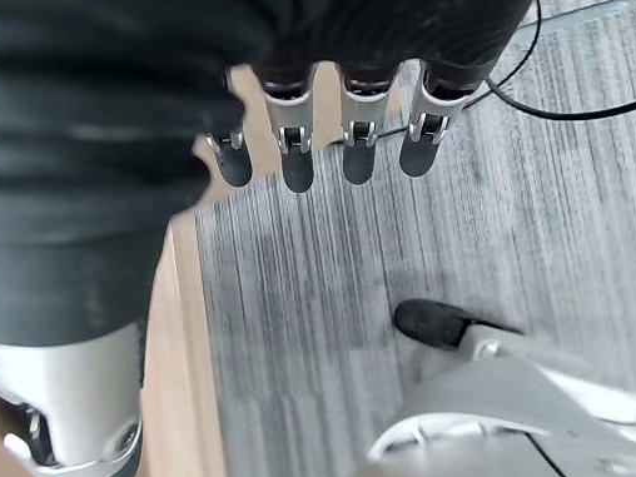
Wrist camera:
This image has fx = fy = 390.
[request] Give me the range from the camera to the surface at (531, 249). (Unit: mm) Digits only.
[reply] 581
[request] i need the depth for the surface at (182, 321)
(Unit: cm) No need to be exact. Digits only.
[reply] 66
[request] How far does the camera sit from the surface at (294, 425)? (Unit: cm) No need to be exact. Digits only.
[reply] 64
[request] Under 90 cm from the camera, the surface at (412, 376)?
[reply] yes
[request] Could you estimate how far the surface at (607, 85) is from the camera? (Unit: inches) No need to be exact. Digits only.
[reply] 23
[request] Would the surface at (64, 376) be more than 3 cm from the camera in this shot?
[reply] yes
